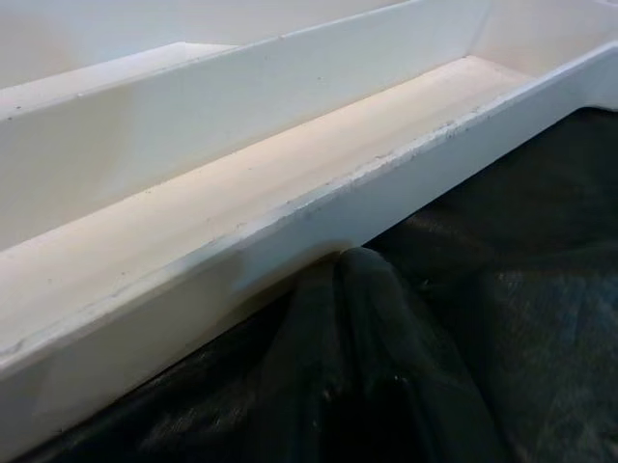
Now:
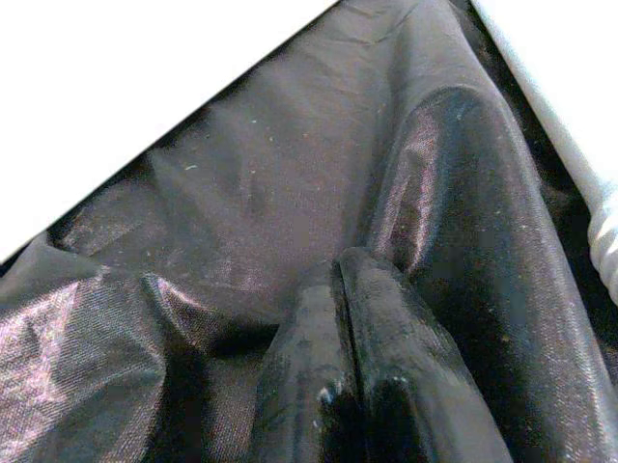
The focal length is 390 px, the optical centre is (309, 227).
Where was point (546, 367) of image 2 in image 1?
moved
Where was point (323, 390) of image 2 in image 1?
moved
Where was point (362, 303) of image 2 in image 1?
on the gripper
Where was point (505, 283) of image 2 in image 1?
moved
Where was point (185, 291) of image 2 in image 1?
moved
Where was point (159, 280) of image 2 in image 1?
moved
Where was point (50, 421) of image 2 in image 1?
out of view
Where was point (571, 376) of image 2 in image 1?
moved
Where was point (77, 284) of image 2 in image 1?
moved
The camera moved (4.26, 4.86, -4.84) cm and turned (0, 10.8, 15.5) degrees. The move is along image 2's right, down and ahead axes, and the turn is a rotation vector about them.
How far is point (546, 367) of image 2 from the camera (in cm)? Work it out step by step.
In image 1: it moved, so can't triangulate
Depth by eye ≈ 6.8 cm
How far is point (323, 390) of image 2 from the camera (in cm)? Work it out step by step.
In image 1: it moved, so can't triangulate
Depth by eye ≈ 5.5 cm
